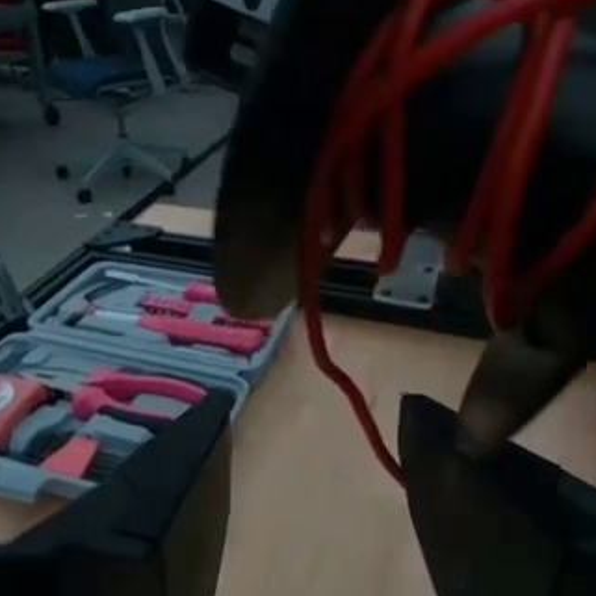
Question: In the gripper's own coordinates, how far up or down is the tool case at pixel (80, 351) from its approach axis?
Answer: Down: 12.5 cm

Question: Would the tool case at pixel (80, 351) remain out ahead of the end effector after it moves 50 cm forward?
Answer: No

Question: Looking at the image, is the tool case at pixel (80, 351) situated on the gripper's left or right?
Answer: Left

